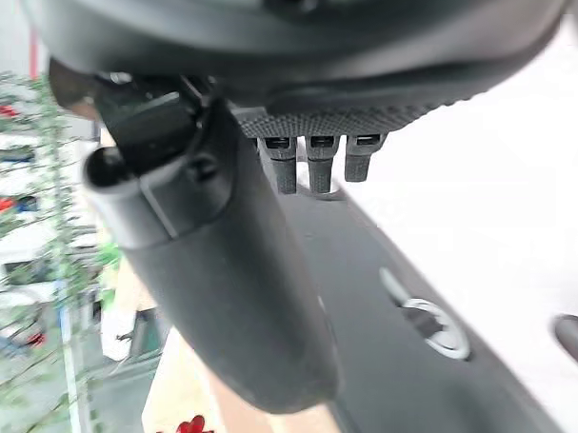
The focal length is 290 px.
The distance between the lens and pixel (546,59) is 48 cm.
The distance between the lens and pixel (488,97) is 55 cm.
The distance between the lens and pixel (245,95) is 6 cm.
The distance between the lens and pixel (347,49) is 5 cm.
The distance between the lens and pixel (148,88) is 5 cm.
